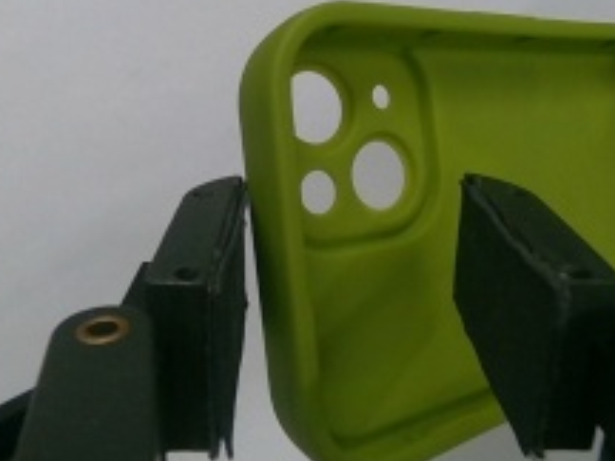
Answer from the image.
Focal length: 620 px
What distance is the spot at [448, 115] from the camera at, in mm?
Close to 123mm.

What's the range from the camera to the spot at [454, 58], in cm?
That's 12.4cm.

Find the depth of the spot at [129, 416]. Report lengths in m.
0.057m.

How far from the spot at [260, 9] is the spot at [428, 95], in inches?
I'd say 9.8in.

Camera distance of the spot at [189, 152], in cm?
Depth: 28.8cm.

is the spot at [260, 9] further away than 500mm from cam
nope

